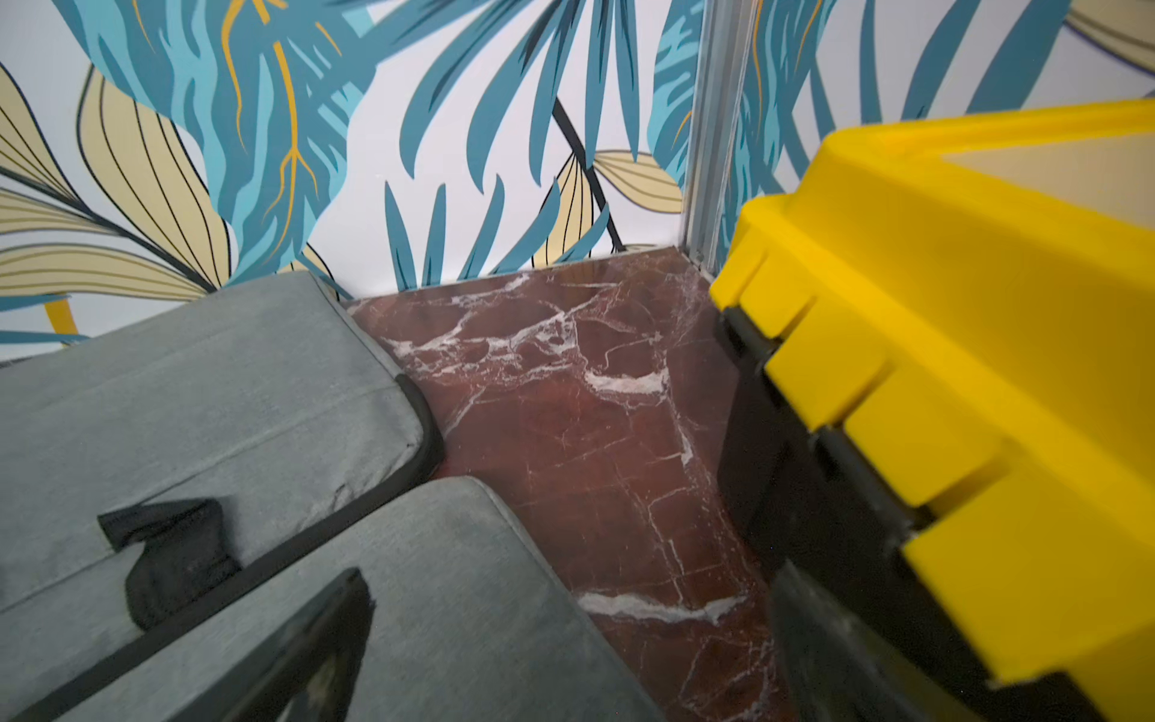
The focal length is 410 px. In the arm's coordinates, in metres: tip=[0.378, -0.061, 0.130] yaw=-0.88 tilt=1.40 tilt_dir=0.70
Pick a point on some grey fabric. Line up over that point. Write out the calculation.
Grey fabric: pixel (487, 645)
Spot straight below the gripper: (583, 713)
Gap right in the picture ≈ -0.038 m
Gap up in the picture ≈ 0.020 m
Picture right, in the arm's axes = (cos(yaw), sin(yaw)) = (cos(-0.88), sin(-0.88)) = (0.637, -0.771)
Picture up, in the arm's axes = (-sin(yaw), cos(yaw)) = (0.771, 0.637)
Move = gap right · picture right + gap up · picture up = -0.038 · (0.637, -0.771) + 0.020 · (0.771, 0.637) = (-0.009, 0.042) m
New position = tip + move = (0.378, -0.061) + (-0.009, 0.042) = (0.369, -0.019) m
Length of the move = √((-0.009)² + 0.042²) = 0.043 m
Already lined up (within 0.02 m)? 0.043 ≥ 0.02, so no
